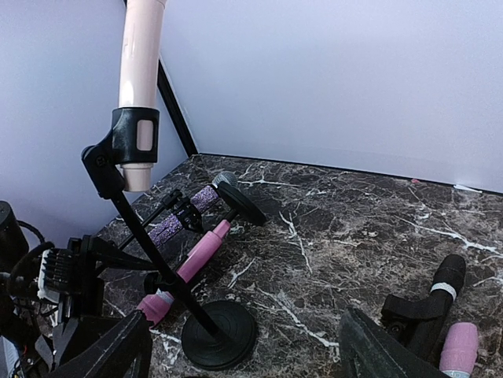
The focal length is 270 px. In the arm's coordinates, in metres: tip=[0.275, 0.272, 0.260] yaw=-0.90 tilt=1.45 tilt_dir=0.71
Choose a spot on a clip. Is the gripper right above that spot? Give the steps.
Clip: at (130, 142)
Spot straight below the gripper: below the image
Error right in the image ~ -0.084 m
Error up in the image ~ 0.137 m
Image right, in the arm's axes = (cos(yaw), sin(yaw)) = (cos(-0.90), sin(-0.90)) = (0.622, -0.783)
Image up, in the arm's axes = (-sin(yaw), cos(yaw)) = (0.783, 0.622)
Move = error right * image right + error up * image up = -0.084 * (0.622, -0.783) + 0.137 * (0.783, 0.622) = (0.055, 0.151) m
New position = tip + move = (0.275, 0.272) + (0.055, 0.151) = (0.330, 0.423) m
Length of the move = sqrt(0.055**2 + 0.151**2) = 0.161 m
Lined up (within 0.02 m)? 0.161 >= 0.02, so no
